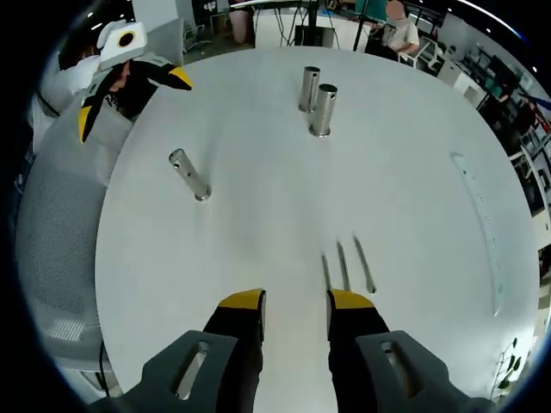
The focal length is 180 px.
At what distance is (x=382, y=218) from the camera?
16.4 centimetres

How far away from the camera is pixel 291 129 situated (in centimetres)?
20.8

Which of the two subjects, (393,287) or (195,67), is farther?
(195,67)

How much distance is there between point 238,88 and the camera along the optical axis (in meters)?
0.253

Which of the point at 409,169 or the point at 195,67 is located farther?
the point at 195,67

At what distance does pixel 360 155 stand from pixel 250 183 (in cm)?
12.8

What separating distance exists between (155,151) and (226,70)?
0.240 meters

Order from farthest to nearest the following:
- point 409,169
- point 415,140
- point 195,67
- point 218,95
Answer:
point 195,67
point 218,95
point 415,140
point 409,169

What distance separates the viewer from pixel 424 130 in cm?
22.8

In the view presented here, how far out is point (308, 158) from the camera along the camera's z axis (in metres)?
0.190

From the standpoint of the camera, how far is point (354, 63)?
0.323 meters

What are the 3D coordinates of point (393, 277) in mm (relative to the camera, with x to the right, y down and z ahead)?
(99, 62, 141)

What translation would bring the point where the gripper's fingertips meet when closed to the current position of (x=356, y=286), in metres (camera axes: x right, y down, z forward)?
(0.056, 0.003, 0.014)

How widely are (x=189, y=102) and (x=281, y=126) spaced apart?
0.602 ft

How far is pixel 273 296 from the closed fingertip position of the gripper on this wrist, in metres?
0.020

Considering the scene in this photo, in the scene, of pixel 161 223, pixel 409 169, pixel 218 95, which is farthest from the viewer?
pixel 218 95

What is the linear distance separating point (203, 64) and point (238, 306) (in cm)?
53.0

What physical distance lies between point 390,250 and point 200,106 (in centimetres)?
32.5

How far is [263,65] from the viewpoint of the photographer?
29.4 centimetres

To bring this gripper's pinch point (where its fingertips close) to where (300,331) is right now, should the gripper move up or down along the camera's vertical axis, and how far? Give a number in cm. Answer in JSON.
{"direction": "down", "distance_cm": 3.6}

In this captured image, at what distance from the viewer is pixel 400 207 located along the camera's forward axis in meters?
0.169

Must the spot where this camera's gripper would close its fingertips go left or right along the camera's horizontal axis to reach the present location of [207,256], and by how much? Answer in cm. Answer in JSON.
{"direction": "left", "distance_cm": 7.4}

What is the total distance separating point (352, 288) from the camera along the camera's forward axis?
0.138 metres

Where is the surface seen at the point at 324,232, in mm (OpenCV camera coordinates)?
(33, 19, 158)

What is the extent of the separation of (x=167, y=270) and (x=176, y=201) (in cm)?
7.2

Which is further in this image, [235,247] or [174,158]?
[235,247]

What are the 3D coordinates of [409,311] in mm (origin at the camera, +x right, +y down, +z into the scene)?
(118, 97, 126)
